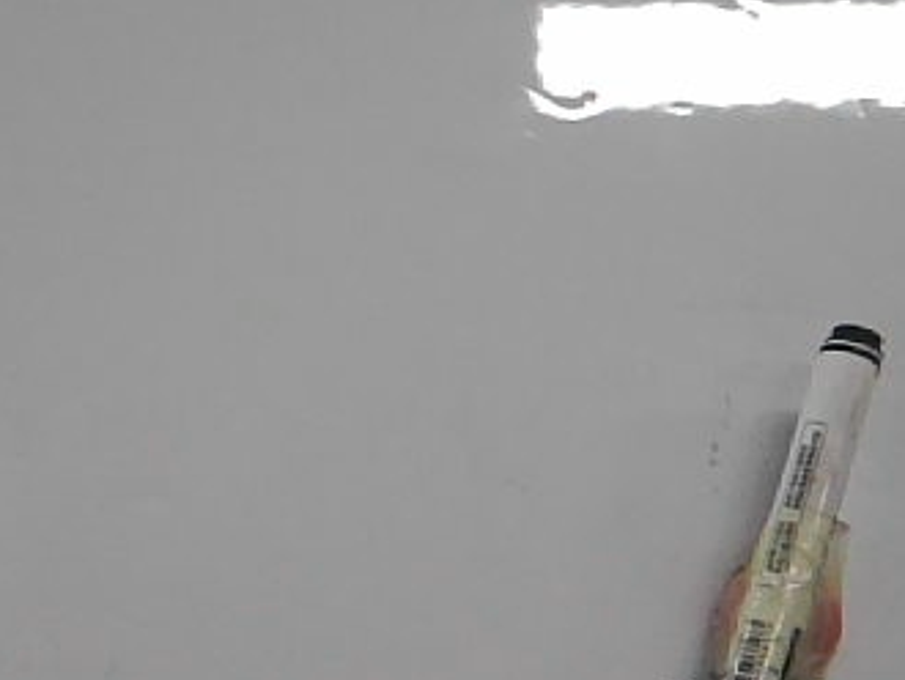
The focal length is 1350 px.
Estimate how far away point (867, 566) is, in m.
0.353
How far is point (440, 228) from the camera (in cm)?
38.0
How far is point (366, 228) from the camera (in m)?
0.380
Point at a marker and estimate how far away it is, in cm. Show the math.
Position in the image: (785, 571)
Edge pixels: (749, 584), (814, 605)
Size in pixels = √((814 − 749)² + (605 − 584)²) = 68 px
Actual size ≈ 1.6 cm
Distance = focal length × actual size ÷ size in pixels = 1350 × 1.6 ÷ 68 = 31.8 cm
